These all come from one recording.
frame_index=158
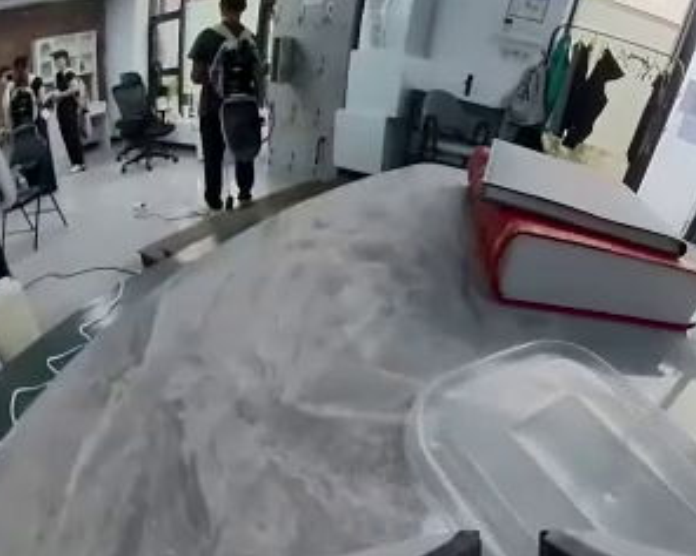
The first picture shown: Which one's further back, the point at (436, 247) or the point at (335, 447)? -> The point at (436, 247).
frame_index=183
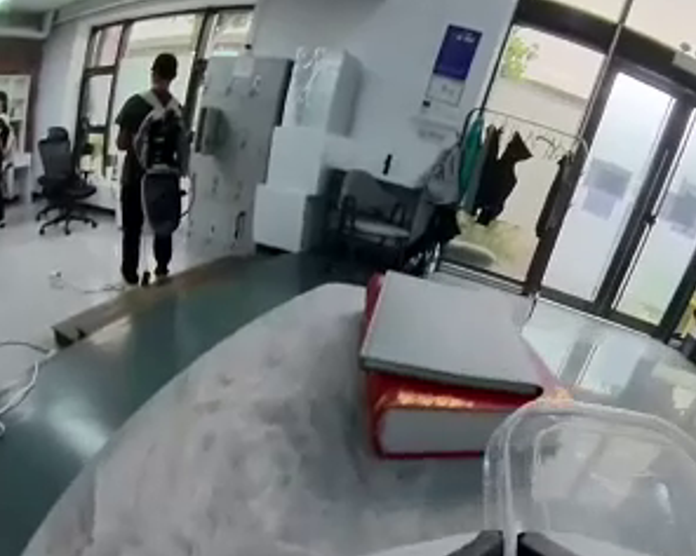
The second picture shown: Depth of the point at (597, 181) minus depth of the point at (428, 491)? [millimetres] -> 2461 millimeters.
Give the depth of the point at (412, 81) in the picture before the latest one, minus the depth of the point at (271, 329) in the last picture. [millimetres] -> 2342 millimeters.
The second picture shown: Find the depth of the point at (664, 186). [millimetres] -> 2392 millimeters.
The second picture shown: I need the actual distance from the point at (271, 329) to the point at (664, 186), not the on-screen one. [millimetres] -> 3567 millimeters.
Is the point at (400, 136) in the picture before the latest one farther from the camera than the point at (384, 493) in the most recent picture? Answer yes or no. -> Yes.
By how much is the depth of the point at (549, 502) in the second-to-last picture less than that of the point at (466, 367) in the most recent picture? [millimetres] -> 164 millimeters.
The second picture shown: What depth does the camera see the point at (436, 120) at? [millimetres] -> 2932 millimeters.
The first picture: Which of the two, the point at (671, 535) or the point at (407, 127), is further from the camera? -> The point at (407, 127).
